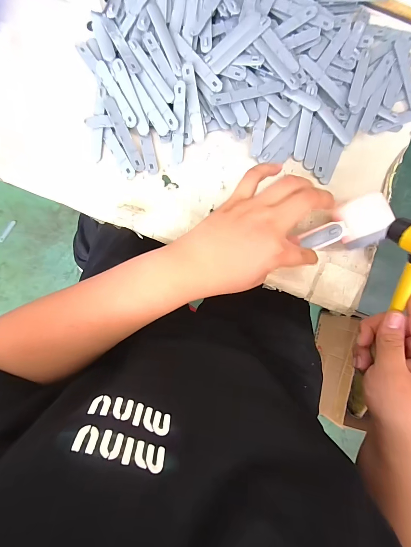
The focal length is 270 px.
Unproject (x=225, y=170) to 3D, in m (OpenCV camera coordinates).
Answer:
(0.026, -0.134, 0.353)

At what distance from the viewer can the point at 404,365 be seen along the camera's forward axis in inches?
9.88

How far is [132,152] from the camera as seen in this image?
13.27 inches

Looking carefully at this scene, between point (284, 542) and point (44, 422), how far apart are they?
19.3 cm

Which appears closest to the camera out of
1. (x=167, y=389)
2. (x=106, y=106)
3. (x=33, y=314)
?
(x=167, y=389)

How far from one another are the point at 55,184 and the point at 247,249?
0.257 metres

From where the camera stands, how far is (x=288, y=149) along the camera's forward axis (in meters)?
0.353

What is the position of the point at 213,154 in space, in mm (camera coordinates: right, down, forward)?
(11, -154, 350)

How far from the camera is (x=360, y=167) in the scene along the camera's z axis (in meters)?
0.360

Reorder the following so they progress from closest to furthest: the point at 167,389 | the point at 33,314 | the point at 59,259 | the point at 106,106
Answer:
the point at 167,389, the point at 33,314, the point at 106,106, the point at 59,259

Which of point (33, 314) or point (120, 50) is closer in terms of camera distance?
point (33, 314)

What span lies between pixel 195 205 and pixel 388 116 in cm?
27.9

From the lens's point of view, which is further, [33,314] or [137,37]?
[137,37]

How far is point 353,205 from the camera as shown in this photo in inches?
12.66

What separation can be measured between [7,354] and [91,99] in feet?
1.015

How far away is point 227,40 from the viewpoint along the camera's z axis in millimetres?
339

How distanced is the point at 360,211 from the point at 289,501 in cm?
29.7

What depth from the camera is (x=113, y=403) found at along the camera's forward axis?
0.209 metres

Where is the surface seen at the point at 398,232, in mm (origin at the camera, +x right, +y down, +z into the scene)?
(168, -36, 237)

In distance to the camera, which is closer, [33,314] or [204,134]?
[33,314]

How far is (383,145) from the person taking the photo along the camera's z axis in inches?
14.36

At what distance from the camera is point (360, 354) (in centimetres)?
30.2

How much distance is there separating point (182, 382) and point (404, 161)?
40.1 cm
